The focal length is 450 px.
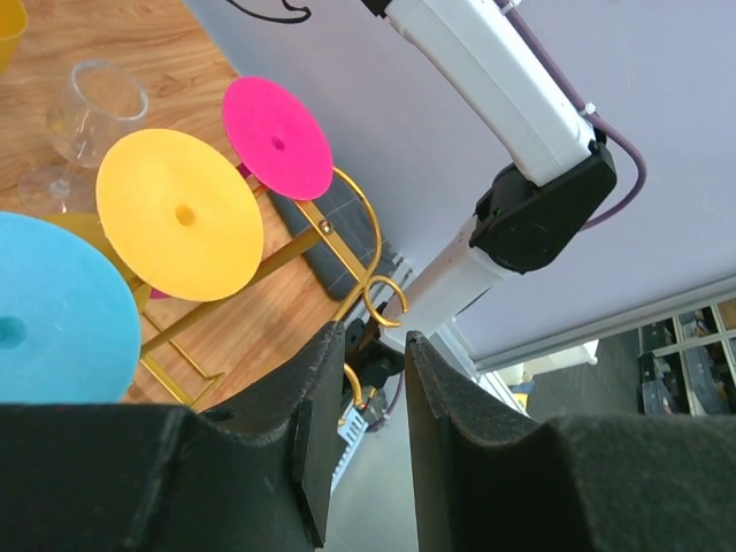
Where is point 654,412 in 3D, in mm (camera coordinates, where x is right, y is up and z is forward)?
(2586, -1221, 4102)

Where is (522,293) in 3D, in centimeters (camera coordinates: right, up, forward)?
(27.2, -2.5, 82.8)

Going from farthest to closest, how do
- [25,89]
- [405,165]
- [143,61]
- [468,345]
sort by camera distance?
[468,345] > [405,165] > [143,61] > [25,89]

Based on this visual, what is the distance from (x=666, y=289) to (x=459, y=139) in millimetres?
412

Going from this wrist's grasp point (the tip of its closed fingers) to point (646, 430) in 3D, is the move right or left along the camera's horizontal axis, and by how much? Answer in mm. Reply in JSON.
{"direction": "right", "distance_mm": 21}

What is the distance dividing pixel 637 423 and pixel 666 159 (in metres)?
0.73

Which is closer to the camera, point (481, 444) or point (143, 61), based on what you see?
point (481, 444)

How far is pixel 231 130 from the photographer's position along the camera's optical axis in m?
0.22

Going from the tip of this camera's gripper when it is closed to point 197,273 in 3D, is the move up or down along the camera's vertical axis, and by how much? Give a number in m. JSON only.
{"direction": "up", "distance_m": 0.021}

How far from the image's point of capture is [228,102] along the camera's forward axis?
22.4 cm

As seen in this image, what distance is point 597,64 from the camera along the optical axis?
0.60 metres

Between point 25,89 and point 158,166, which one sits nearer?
point 158,166

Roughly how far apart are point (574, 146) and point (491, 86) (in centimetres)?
7.7

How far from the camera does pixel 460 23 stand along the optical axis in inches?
11.70

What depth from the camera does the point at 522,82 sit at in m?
0.31

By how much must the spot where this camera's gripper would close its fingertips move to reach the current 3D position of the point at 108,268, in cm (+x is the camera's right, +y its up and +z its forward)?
(-9.1, 2.3, 0.5)

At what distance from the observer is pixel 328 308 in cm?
70.6

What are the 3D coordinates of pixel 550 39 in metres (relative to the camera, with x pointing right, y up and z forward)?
(0.241, 0.330, 0.610)

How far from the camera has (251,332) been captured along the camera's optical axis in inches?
23.19

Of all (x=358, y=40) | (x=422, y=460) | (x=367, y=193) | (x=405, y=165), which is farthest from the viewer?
(x=367, y=193)

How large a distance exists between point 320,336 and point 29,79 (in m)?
0.59

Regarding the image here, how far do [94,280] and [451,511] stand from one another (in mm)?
141

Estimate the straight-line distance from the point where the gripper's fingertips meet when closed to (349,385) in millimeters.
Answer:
505

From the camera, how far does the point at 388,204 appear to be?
848 mm

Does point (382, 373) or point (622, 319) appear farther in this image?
point (622, 319)

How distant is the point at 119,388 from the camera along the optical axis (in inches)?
5.67

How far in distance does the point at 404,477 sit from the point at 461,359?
29.9 cm
